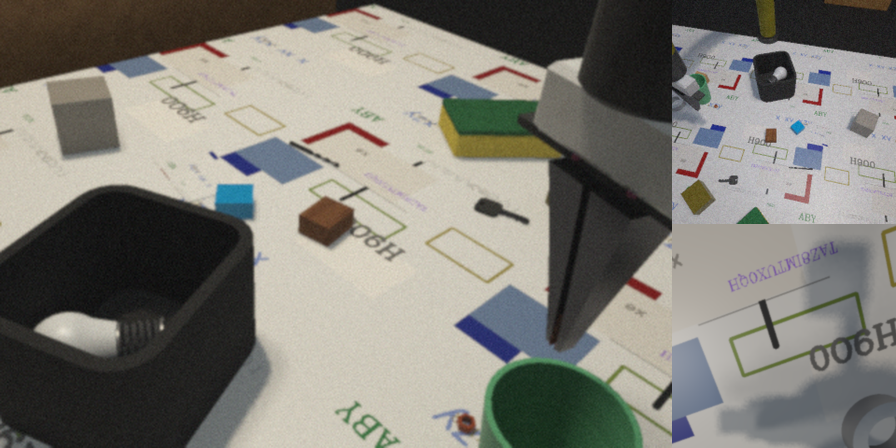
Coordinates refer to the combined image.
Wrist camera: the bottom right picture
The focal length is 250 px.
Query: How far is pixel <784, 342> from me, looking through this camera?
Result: 17.8 centimetres
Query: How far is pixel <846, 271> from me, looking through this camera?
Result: 18.5 centimetres
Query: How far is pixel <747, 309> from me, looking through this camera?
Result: 17.2 centimetres
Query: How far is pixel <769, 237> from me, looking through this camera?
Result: 17.3 centimetres
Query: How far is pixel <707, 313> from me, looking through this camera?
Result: 16.7 centimetres
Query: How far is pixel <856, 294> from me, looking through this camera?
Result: 18.7 centimetres
